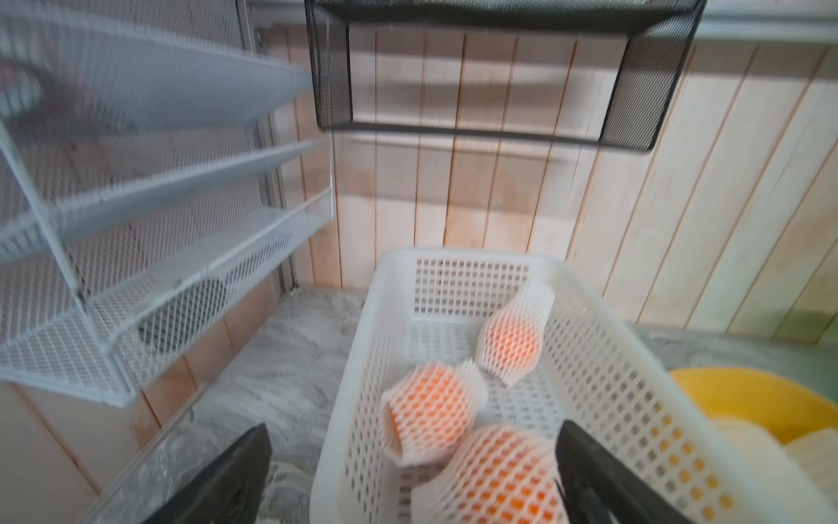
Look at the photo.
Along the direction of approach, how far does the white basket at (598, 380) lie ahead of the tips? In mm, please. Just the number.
138
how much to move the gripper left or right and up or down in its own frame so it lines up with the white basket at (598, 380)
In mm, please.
right: 175, then down: 124
